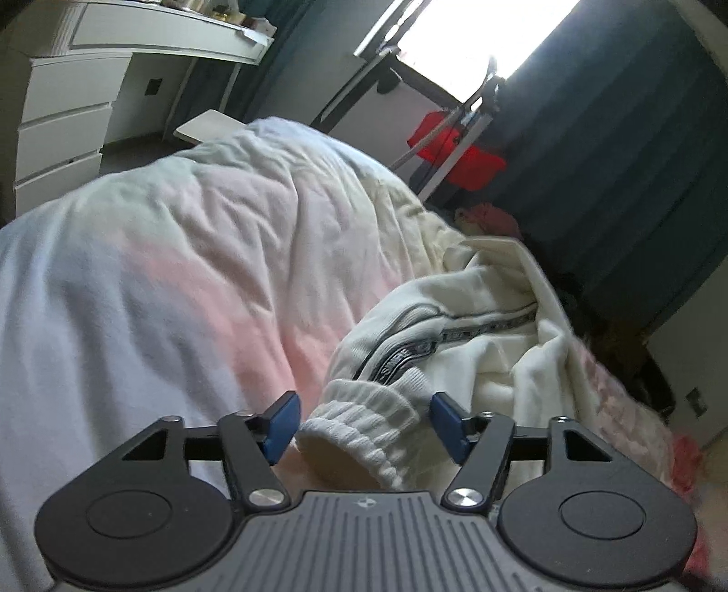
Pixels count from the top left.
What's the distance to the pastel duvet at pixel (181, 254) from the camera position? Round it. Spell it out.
twenty centimetres
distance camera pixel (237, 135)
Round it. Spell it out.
forty-one centimetres
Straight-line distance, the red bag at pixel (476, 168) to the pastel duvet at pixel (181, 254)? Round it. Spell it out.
one hundred twenty centimetres
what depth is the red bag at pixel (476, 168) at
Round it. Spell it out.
one hundred fourteen centimetres
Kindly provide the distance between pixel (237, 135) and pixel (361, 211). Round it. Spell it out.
twenty-two centimetres
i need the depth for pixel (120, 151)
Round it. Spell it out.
one hundred nineteen centimetres
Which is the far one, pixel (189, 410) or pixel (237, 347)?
pixel (237, 347)
